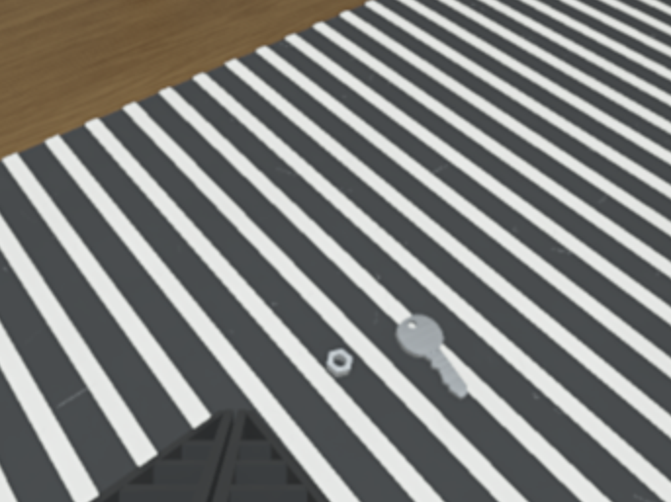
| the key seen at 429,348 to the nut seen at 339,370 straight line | 4 cm. |
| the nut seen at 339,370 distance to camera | 28 cm. |
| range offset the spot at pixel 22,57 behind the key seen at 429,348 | 142 cm. |
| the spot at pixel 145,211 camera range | 33 cm. |
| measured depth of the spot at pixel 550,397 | 29 cm. |
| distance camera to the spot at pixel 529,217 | 35 cm. |
